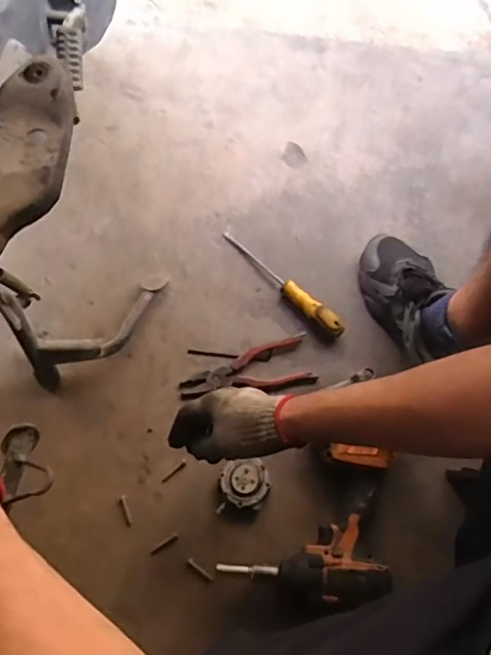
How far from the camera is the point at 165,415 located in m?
0.786

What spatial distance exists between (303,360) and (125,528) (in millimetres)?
341

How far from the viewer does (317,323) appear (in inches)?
32.16

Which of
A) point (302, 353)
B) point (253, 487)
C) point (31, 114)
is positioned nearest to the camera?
point (31, 114)

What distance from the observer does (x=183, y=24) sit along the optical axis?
3.645 feet

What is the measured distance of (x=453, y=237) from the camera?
91.1 centimetres

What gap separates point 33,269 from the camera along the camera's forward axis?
883mm

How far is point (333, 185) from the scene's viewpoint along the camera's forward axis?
958 mm

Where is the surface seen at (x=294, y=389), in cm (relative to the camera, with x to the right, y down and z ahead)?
(7.1, 9.0, 79.0)

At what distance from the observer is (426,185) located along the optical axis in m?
0.951

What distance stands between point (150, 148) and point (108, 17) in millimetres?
252

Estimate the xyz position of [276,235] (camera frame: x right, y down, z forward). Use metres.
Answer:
(0.051, -0.153, 0.908)

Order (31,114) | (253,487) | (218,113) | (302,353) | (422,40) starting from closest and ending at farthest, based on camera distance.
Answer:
(31,114) < (253,487) < (302,353) < (218,113) < (422,40)

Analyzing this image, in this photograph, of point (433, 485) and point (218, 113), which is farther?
point (218, 113)

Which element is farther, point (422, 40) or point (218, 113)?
point (422, 40)

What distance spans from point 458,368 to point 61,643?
13.58 inches

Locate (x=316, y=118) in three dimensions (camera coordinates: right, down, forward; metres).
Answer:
(0.132, -0.387, 1.019)

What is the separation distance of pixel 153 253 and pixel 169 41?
18.86 inches

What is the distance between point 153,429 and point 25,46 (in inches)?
19.42

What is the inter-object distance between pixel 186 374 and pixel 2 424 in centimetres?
26.5

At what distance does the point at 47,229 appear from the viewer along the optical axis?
2.957 feet

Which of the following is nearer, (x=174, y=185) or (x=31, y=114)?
(x=31, y=114)

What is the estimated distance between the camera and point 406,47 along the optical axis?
1094mm
